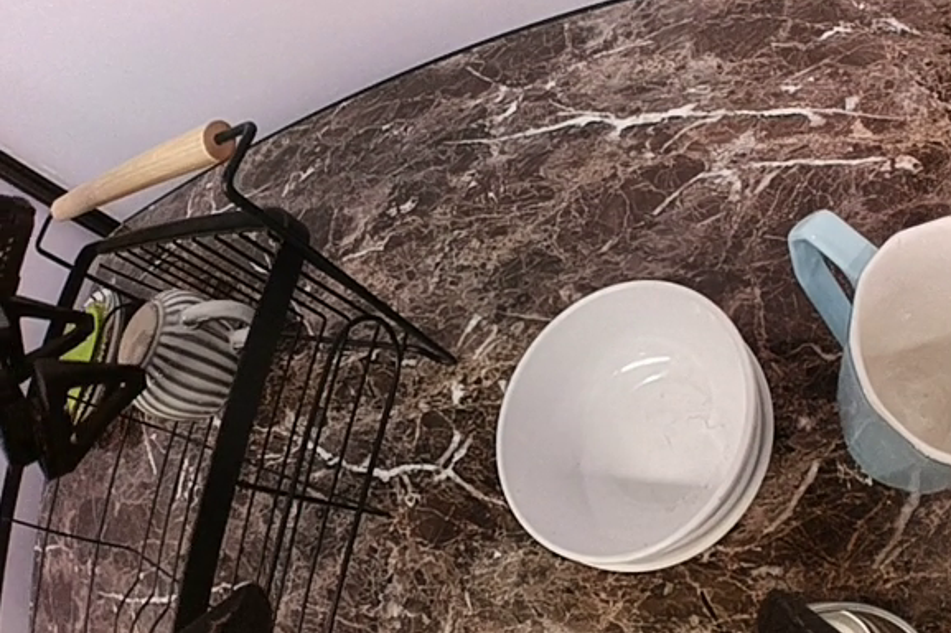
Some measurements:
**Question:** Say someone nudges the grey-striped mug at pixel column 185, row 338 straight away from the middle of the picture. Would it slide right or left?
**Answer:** left

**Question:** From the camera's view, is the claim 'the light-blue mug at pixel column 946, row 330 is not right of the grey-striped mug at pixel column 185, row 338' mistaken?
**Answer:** yes

